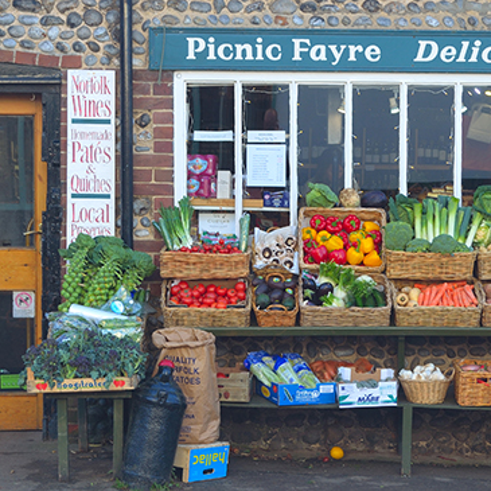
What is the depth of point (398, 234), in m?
6.664
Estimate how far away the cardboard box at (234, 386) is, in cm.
644.9
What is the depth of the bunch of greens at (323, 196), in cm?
687.9
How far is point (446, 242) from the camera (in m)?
6.598
